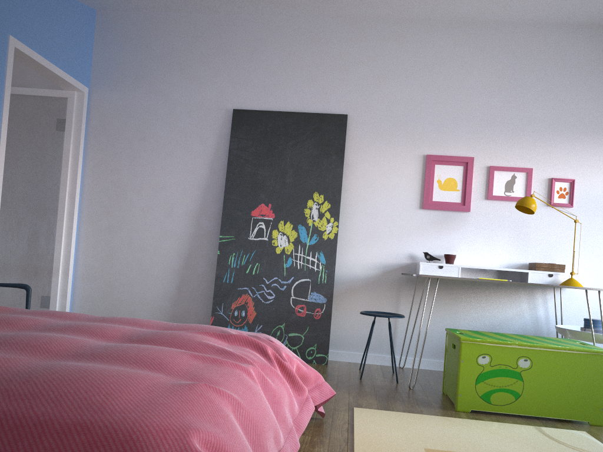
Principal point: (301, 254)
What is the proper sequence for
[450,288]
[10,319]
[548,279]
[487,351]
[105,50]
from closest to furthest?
[10,319] < [487,351] < [548,279] < [450,288] < [105,50]

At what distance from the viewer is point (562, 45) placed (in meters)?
4.14

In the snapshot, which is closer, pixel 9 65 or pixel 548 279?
pixel 9 65

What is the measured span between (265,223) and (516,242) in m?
2.00

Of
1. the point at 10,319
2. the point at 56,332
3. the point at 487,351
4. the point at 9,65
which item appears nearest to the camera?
the point at 56,332

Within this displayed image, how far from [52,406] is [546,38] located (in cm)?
445

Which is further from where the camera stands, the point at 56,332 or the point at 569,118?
the point at 569,118

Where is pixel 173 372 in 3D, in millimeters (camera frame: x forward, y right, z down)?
(1388, -341, 315)

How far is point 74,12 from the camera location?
420 centimetres

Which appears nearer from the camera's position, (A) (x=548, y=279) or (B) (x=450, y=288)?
(A) (x=548, y=279)

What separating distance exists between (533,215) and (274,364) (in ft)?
9.95

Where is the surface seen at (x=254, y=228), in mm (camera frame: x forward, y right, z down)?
(4211, -383, -210)

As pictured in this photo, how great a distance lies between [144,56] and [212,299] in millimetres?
2163

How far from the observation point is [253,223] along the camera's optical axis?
4.22 meters

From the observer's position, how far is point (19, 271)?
4.40m

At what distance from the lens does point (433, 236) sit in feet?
13.8

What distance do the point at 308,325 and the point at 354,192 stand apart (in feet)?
3.76

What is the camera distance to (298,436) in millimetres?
1856

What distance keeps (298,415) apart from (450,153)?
2.95 metres

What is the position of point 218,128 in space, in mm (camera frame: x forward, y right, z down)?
(4398, -698, -1064)

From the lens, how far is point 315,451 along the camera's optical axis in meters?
2.13

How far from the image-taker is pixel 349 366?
13.3 feet

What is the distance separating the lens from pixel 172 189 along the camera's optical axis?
4.42m
